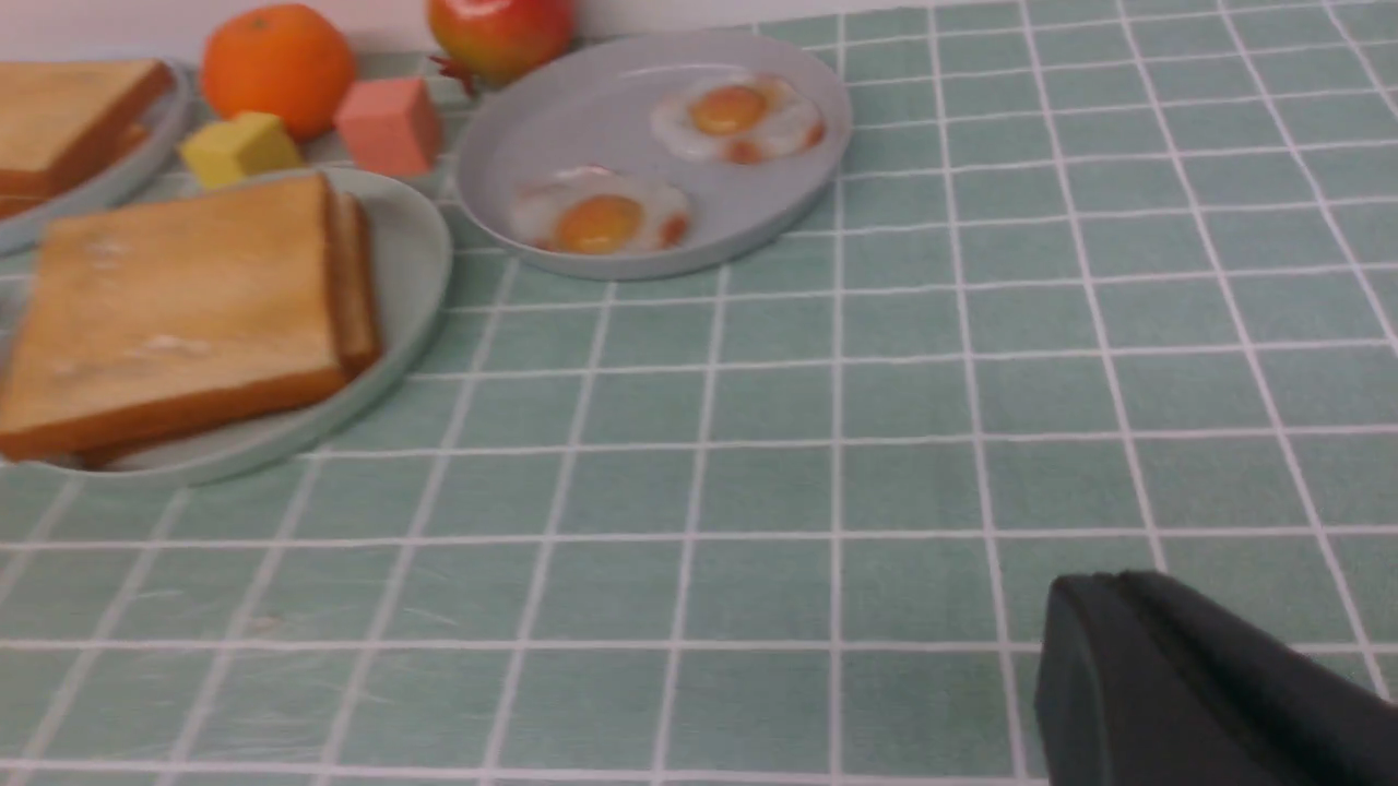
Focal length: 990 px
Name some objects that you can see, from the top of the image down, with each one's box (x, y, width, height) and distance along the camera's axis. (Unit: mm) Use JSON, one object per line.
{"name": "orange fruit", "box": [201, 3, 155, 139], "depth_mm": 508}
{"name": "gray plate", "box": [454, 32, 398, 247], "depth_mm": 523}
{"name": "toasted bread slice", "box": [0, 59, 173, 140], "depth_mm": 510}
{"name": "gray plate", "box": [0, 60, 193, 194], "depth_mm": 538}
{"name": "fried egg", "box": [651, 71, 175, 93], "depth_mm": 485}
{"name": "red block", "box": [335, 78, 107, 99], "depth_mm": 485}
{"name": "yellow block", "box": [180, 112, 125, 78], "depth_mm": 473}
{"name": "toasted bread slice", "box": [0, 123, 150, 96], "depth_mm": 534}
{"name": "fried egg", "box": [510, 167, 180, 88], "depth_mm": 443}
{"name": "gray plate", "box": [55, 168, 397, 318], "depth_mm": 447}
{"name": "toasted bread slice", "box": [0, 174, 348, 287], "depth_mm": 371}
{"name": "toasted bread slice", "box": [79, 193, 303, 276], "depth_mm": 379}

